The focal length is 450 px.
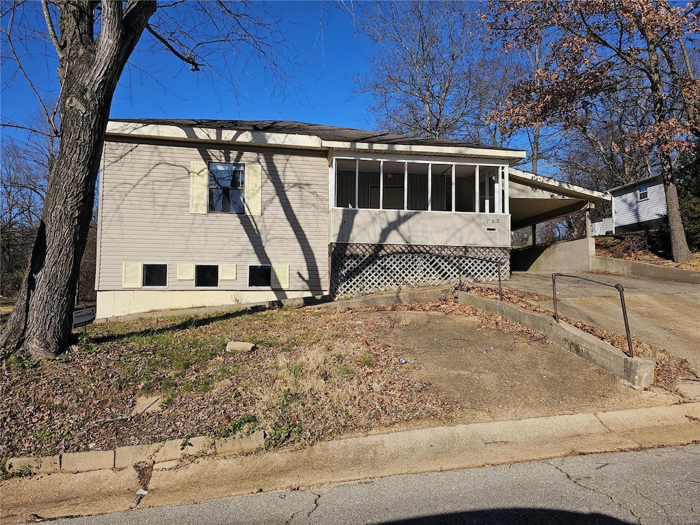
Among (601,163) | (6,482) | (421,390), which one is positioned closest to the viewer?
(6,482)

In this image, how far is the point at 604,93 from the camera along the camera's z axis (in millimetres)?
16938

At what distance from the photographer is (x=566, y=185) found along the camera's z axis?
51.8 feet

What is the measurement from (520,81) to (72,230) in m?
16.7

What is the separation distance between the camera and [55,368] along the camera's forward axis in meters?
5.55

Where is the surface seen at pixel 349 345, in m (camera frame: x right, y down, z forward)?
(-0.01, 1.27, 6.97)

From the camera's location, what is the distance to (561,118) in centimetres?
1725

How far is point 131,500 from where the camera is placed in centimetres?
379

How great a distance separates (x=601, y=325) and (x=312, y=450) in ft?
19.2

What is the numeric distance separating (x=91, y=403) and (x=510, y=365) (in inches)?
204

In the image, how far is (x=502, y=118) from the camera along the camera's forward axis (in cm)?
1720

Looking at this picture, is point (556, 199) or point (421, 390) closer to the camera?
point (421, 390)

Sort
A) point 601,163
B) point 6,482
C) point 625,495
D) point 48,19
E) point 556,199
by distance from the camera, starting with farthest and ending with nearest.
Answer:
point 601,163 > point 556,199 > point 48,19 > point 6,482 > point 625,495

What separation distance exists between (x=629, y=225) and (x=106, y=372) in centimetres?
3154

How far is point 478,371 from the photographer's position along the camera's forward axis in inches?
235

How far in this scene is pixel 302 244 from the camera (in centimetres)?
1348

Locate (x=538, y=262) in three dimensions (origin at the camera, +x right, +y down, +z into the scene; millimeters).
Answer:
(8334, -15, 20109)

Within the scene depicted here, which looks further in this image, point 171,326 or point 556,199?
point 556,199

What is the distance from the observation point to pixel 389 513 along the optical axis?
129 inches

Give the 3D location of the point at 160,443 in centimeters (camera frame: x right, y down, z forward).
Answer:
(-188, 180, 452)

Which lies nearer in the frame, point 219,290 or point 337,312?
point 337,312

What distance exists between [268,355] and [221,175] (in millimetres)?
7960

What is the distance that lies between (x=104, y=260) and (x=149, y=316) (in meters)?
2.26
